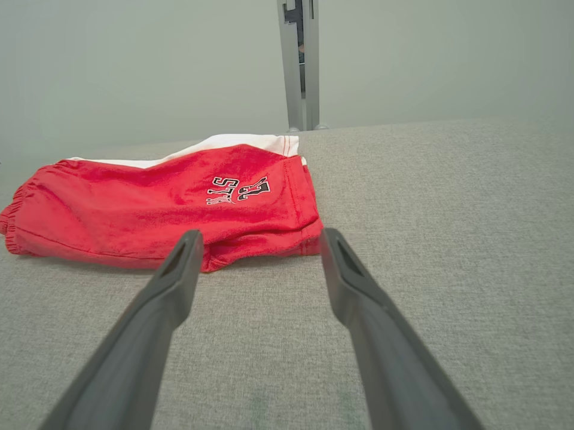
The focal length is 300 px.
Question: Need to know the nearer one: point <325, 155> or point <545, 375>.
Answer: Point <545, 375>

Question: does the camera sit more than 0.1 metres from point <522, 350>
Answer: Yep

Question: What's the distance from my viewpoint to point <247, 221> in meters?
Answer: 0.241 metres

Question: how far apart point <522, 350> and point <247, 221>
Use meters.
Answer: 0.191 metres

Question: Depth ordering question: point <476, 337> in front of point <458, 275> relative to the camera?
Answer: Yep

